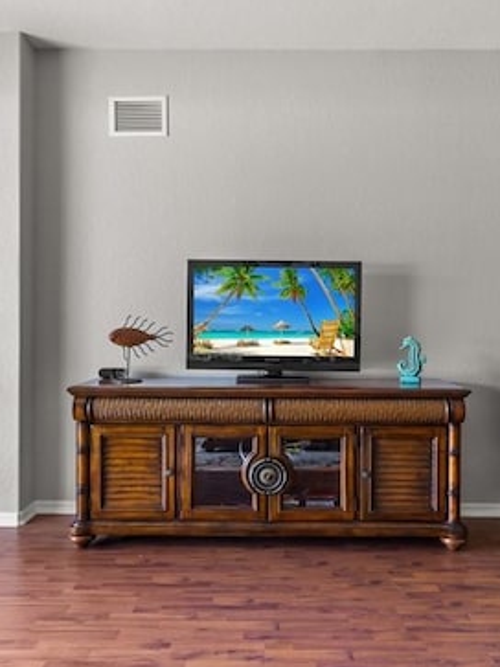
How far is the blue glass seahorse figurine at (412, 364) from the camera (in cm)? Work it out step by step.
Edge pixels: (415, 337), (406, 386)
Actual span: about 25.2 cm
Span in pixels = sqrt((415 - 406)^2 + (386 - 337)^2) = 50 px
Focal length: about 740 px
Distance = focal length * actual span / span in pixels = 740 * 25.2 / 50 = 373.0 cm
